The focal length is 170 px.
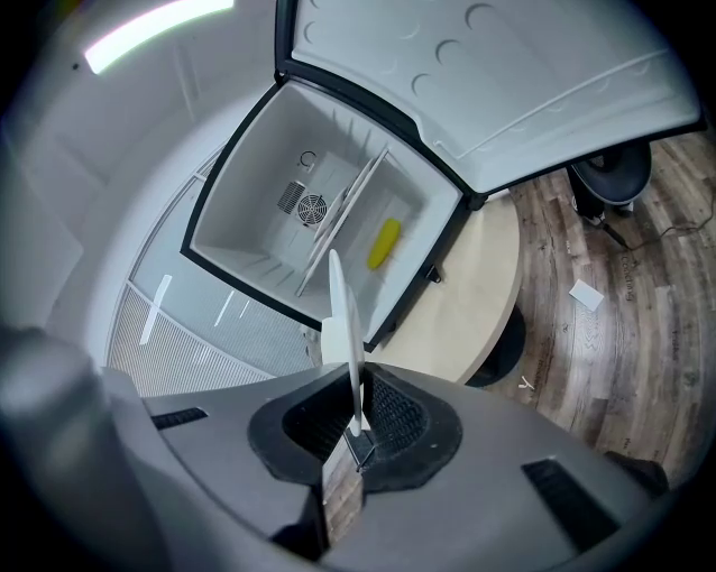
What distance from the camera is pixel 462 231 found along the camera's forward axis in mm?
317

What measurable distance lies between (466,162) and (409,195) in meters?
0.238

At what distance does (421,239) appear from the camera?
13.93 inches

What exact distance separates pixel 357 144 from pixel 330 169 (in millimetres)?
132

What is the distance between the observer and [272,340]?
1165mm

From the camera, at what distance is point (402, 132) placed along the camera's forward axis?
0.219 metres

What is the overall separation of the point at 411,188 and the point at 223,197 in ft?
1.384

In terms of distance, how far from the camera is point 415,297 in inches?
14.31

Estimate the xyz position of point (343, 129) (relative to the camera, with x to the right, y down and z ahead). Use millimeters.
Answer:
(-30, -328, 278)

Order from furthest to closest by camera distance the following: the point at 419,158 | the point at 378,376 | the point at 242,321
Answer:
the point at 242,321 → the point at 419,158 → the point at 378,376

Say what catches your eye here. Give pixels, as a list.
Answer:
- white round plate (345,313)

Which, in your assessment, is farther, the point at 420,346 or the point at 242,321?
the point at 242,321

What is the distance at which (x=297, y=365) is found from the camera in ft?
3.972

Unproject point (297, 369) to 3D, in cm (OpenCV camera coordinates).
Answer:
(-46.7, 65.2, 120.9)

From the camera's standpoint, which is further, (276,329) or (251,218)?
(276,329)

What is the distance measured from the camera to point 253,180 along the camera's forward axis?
313 mm

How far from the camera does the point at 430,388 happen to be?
72 millimetres

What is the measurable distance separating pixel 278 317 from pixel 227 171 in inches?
44.19
